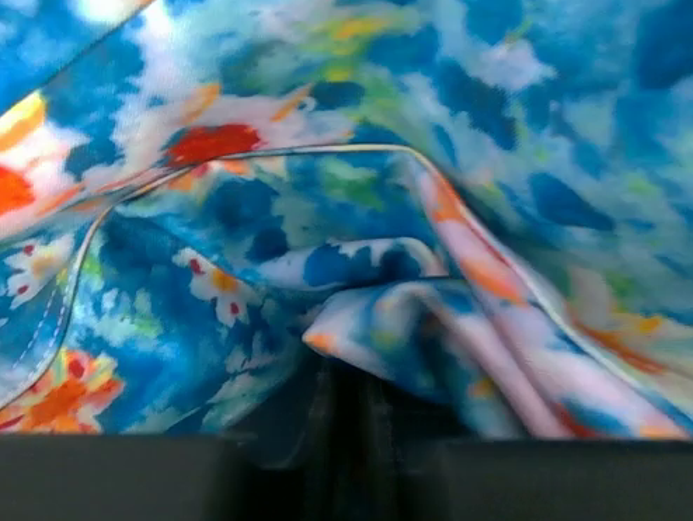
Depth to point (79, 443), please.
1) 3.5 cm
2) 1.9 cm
1
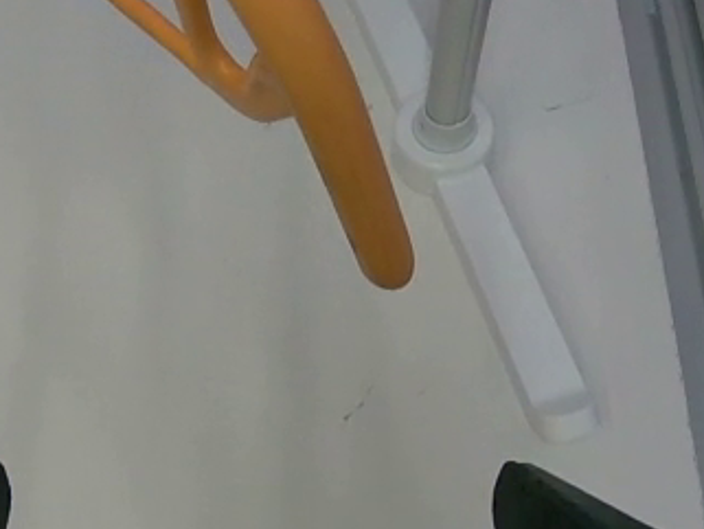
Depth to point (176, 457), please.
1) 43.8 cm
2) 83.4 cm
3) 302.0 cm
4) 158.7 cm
1
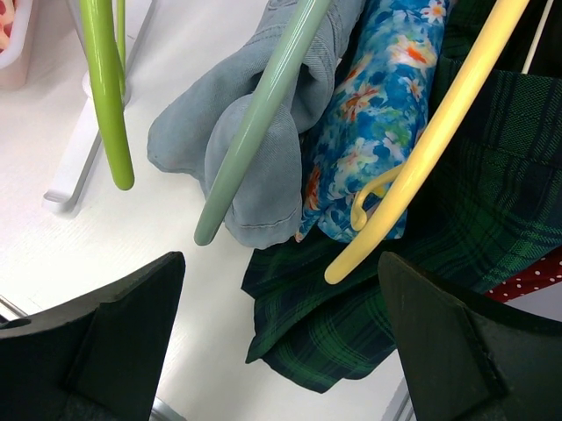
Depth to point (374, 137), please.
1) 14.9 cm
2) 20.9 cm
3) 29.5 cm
2
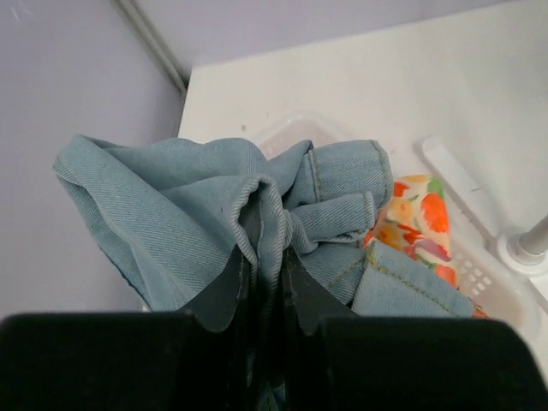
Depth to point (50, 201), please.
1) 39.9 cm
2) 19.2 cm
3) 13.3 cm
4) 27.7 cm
1
